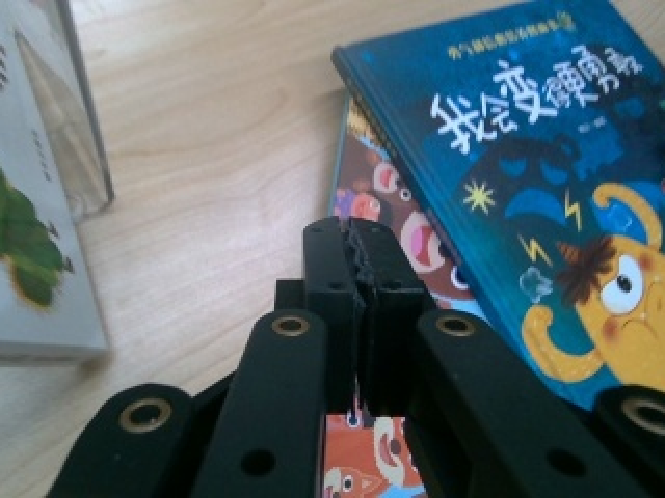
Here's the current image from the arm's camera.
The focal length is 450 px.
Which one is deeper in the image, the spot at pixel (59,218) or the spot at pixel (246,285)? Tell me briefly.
The farther one is the spot at pixel (246,285).
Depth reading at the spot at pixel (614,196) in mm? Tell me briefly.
It's roughly 247 millimeters from the lens.
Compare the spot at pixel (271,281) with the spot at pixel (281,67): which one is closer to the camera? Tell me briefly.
Pretty sure it's the spot at pixel (271,281).
